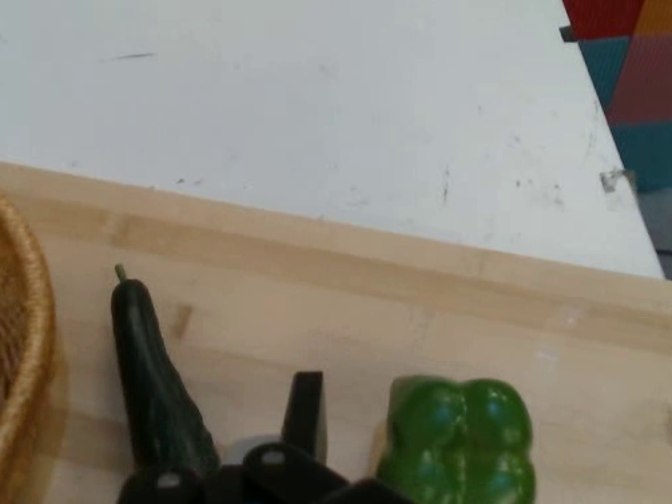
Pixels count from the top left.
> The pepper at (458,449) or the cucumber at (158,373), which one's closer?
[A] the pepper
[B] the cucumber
A
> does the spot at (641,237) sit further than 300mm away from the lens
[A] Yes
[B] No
A
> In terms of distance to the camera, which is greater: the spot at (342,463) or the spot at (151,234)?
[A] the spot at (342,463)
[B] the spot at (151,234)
B
